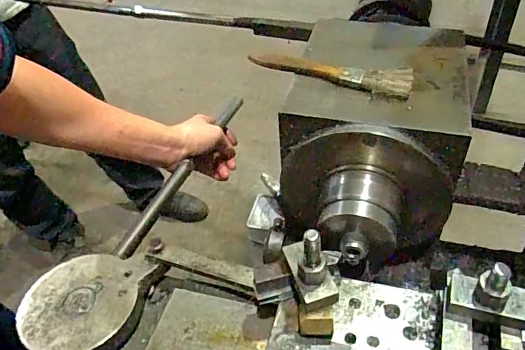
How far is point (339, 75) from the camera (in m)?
0.395
